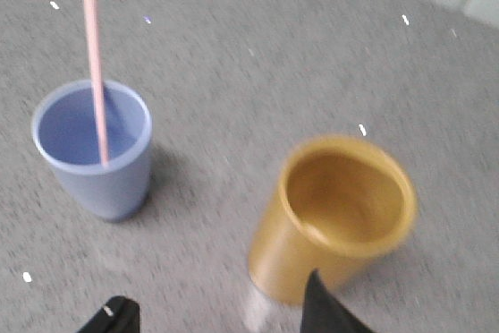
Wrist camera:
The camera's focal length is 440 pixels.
Report the depth value at the cup at x=112, y=190. Use inches.
Approximately 12.5 inches
Could you tell me the width of the cup at x=112, y=190? Use inches.
Approximately 3.0 inches
Length of the cup at x=112, y=190 (longest side)? Use inches.
Approximately 4.4 inches
